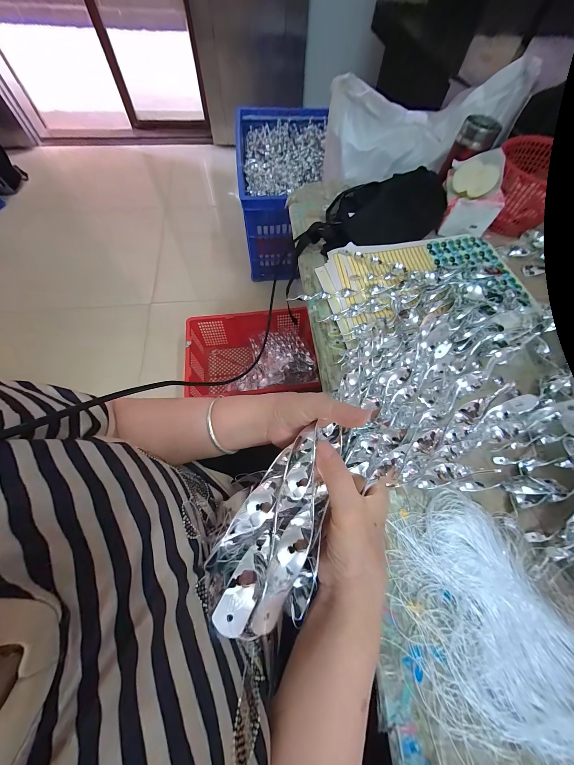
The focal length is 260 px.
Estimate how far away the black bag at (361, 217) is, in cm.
54.8
